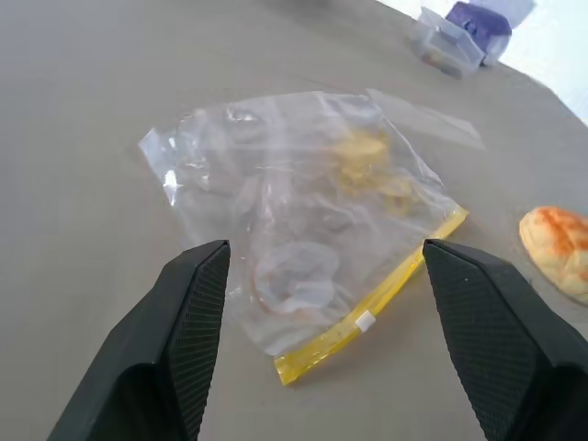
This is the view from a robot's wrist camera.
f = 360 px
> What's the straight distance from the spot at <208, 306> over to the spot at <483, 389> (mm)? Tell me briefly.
60 millimetres or so.
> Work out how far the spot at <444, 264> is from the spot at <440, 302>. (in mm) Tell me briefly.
About 11 millimetres, straight-line.
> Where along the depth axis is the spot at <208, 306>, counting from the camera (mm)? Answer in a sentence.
It's 80 millimetres away.
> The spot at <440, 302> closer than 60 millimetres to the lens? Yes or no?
No.
